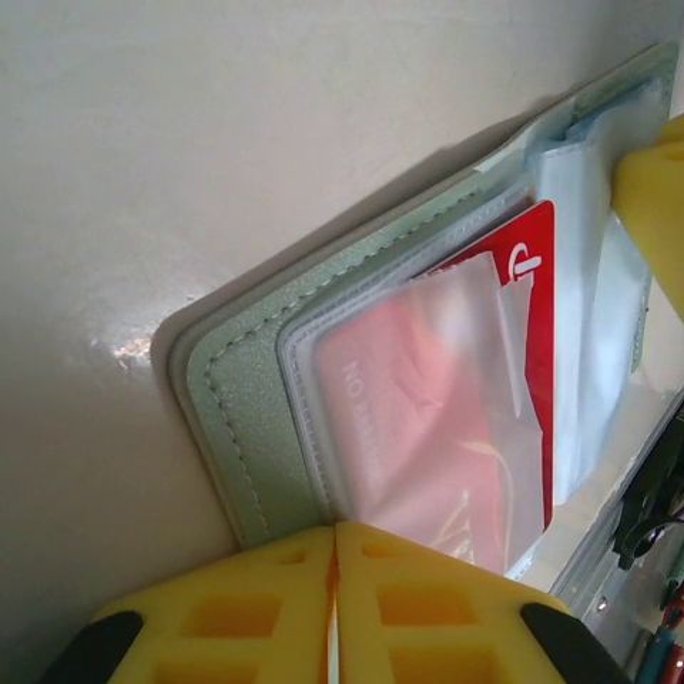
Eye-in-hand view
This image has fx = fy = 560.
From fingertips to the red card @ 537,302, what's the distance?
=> about 6.2 cm
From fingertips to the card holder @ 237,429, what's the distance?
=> about 3.5 cm
